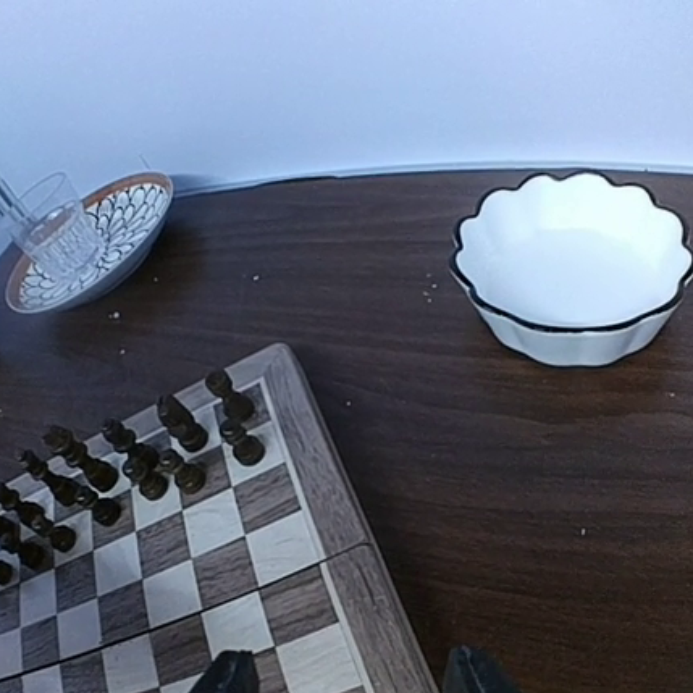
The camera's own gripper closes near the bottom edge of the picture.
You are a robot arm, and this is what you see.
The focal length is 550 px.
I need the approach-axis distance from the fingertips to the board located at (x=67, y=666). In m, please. Around 0.093 meters to go.
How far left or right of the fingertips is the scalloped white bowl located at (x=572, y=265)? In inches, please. Best guess: 5.6 inches to the right.
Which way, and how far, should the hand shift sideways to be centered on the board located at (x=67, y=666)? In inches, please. 5.7 inches to the left.
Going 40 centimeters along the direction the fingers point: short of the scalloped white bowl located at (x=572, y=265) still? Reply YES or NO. NO.
